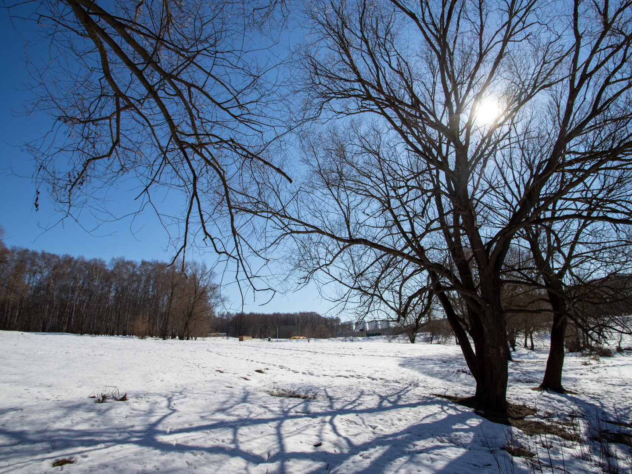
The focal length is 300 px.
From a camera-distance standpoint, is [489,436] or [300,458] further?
[489,436]

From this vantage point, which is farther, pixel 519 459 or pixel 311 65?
pixel 311 65

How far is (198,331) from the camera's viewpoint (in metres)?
41.1

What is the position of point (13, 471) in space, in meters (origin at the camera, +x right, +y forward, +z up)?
(-2.78, 2.80, -2.16)

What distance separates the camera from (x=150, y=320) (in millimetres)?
38691

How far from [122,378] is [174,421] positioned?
11.3 ft

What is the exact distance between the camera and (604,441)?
5016mm

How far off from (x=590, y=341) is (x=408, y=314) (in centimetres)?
459

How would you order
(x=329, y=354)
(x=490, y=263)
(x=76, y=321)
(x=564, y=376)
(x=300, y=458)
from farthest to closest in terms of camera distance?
(x=76, y=321), (x=329, y=354), (x=564, y=376), (x=490, y=263), (x=300, y=458)

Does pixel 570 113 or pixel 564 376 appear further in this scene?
pixel 564 376

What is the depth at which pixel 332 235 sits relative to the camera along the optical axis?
6524 millimetres

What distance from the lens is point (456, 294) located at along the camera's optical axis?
31.6 feet

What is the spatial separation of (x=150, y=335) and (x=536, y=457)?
39747 mm

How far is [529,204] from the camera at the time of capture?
588 cm

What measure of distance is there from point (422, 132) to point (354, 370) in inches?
385

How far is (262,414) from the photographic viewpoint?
207 inches

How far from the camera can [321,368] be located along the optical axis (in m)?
12.0

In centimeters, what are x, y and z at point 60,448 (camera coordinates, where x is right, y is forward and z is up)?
(-279, 332, -231)

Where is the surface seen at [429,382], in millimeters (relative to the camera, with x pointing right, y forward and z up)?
(4258, 11247, -5443)

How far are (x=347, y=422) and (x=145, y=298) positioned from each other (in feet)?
156

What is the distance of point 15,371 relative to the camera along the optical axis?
715 cm

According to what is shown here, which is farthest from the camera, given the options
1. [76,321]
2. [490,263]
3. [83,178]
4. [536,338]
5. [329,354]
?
[76,321]

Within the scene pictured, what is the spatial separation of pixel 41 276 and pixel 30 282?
1544 mm
